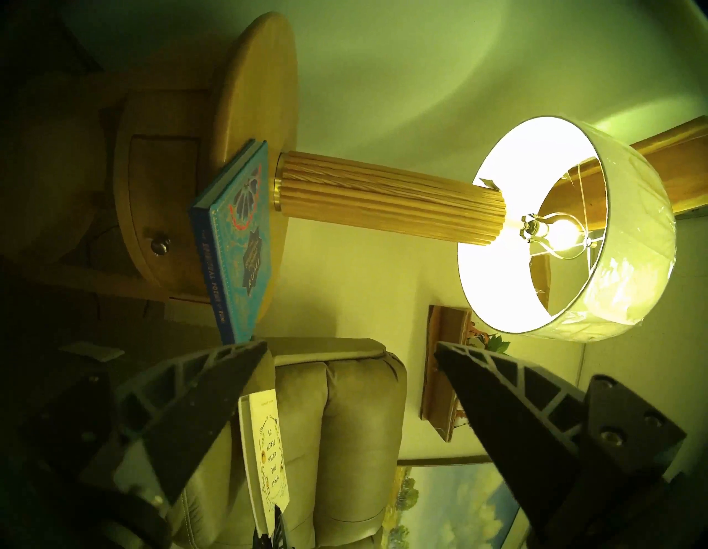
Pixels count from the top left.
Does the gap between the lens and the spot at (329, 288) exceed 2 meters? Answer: no
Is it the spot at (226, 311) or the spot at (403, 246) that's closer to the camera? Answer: The spot at (226, 311) sits closer.
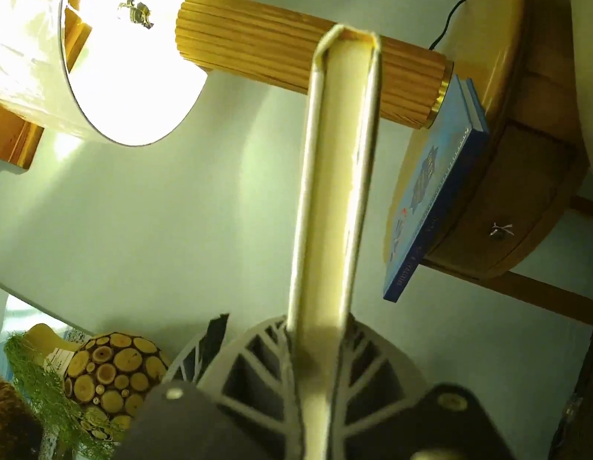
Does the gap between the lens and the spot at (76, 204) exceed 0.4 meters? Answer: yes
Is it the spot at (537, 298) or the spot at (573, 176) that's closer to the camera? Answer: The spot at (573, 176) sits closer.
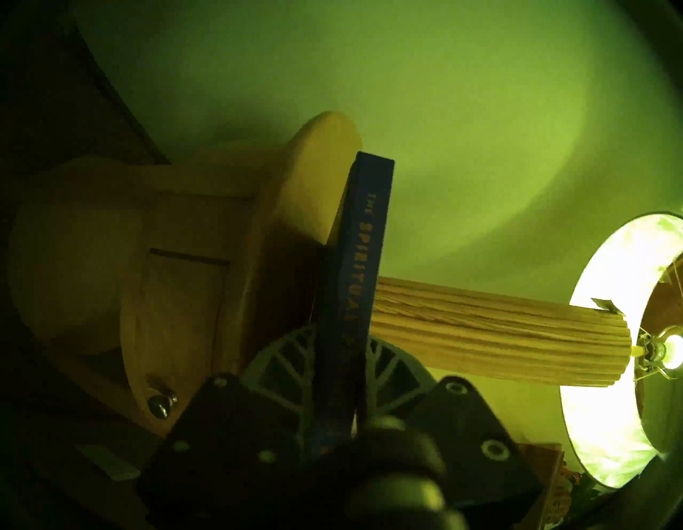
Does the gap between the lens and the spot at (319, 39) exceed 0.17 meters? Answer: yes
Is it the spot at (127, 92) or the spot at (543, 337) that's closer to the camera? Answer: The spot at (543, 337) sits closer.
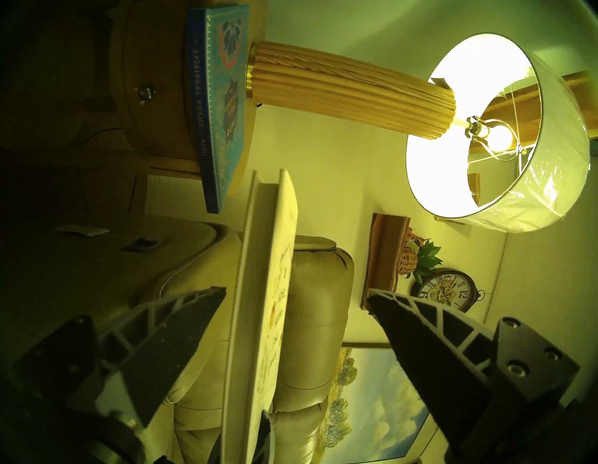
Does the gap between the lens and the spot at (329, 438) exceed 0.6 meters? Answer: yes
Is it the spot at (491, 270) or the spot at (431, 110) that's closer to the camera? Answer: The spot at (431, 110) sits closer.
